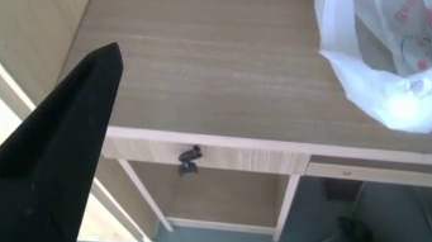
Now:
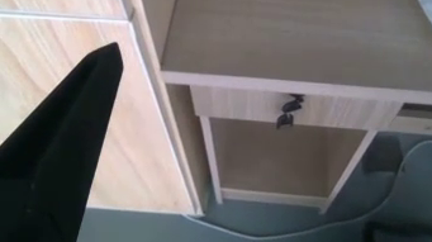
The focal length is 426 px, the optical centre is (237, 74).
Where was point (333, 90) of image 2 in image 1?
[227, 142]
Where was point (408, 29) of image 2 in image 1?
[316, 72]
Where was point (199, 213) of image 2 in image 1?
[147, 241]
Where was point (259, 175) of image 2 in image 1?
[207, 203]
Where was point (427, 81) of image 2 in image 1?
[326, 134]
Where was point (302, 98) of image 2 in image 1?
[199, 148]
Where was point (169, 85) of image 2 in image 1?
hidden
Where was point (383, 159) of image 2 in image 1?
[341, 183]
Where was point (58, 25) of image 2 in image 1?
out of view
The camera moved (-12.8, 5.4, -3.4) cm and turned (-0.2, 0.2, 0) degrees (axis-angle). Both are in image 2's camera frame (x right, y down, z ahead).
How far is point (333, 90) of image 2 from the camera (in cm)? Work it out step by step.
Same point in image 1: (227, 142)
Lens distortion: small
With the camera's turn undone = (227, 142) rotated by (0.2, -0.2, 0) degrees = (226, 140)
Shift in x = 226 - 333 = -107 px
Pixels from centre = 226 - 237 = -11 px
Depth = (focal length * move right - pixels from centre * move ahead) / shift = (426 * (-12.8) - (-11) * (-3.4)) / (-107) = (-5452.8 - 37.4) / (-107) = -5490.2 / (-107) = 51.3 cm
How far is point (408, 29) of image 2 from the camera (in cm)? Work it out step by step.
Same point in image 1: (316, 72)
Lens distortion: small
With the camera's turn undone = (316, 72) rotated by (0.2, -0.2, 0) degrees = (314, 71)
Shift in x = 314 - 408 = -94 px
Pixels from centre = 314 - 237 = 77 px
Depth = (focal length * move right - pixels from centre * move ahead) / shift = (426 * (-12.8) - 77 * (-3.4)) / (-94) = (-5452.8 - (-261.8)) / (-94) = -5191 / (-94) = 55.2 cm
